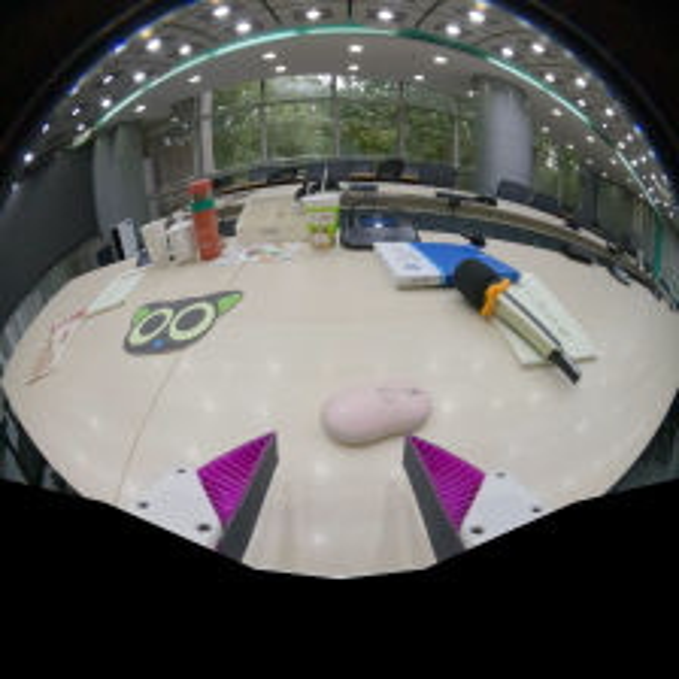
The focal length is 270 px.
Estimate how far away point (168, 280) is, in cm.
54.9
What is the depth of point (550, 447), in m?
0.197
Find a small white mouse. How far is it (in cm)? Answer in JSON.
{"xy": [371, 410], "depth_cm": 22.5}
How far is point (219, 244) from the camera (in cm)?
63.0
